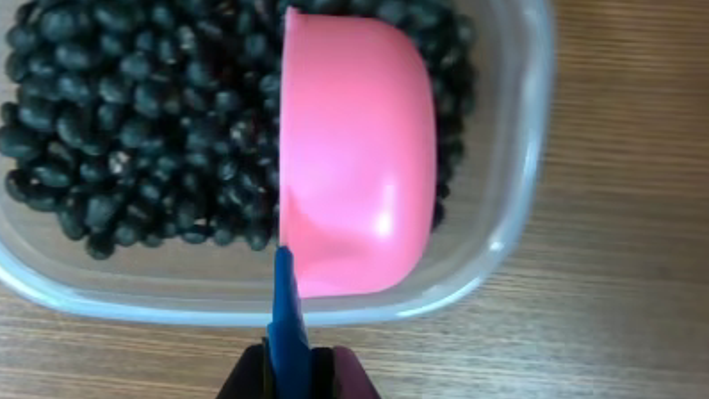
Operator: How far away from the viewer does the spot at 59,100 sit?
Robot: 15.8 cm.
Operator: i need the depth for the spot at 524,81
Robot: 15.9 cm.
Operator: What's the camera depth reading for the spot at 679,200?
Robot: 26.2 cm.
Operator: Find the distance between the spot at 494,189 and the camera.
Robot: 17.2 cm.
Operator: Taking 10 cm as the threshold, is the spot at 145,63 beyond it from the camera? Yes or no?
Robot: Yes.
